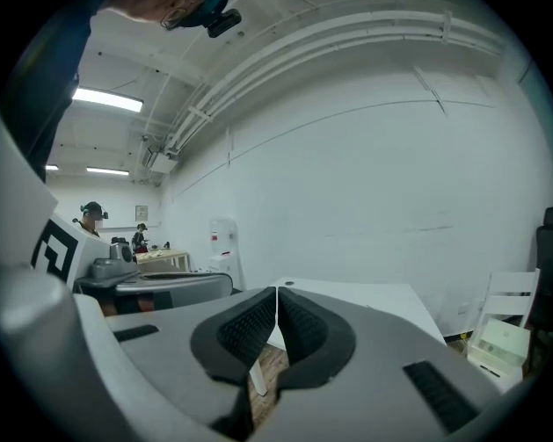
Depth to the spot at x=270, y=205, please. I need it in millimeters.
I'd estimate 1376 mm.
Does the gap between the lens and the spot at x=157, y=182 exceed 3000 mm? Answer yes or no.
yes
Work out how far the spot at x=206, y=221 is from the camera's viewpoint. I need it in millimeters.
I'd estimate 2096 mm.
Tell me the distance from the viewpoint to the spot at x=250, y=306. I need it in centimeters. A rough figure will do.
The camera is 7 cm from the spot at x=250, y=306.
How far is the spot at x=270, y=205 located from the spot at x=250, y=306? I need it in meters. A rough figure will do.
Looks like 1.32 m.
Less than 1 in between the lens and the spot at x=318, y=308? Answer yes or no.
no
